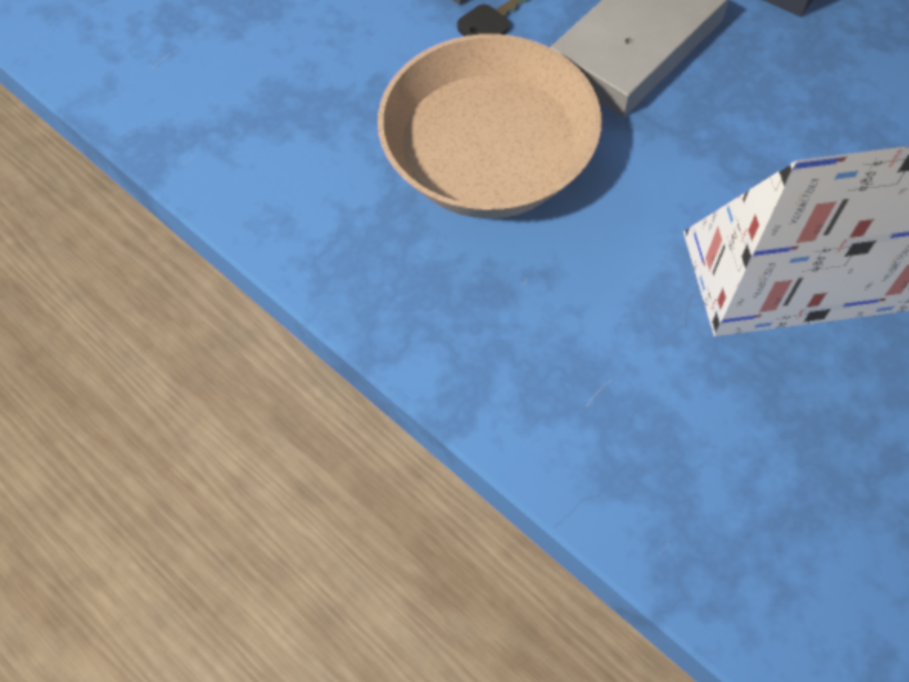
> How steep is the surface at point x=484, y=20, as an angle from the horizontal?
1 deg.
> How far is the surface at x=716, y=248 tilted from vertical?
0 deg.
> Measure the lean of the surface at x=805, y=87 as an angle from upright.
90 deg.
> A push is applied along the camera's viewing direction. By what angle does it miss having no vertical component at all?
63 deg.
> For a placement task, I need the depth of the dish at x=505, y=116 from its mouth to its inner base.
18 mm.
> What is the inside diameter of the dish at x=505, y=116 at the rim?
99 mm.
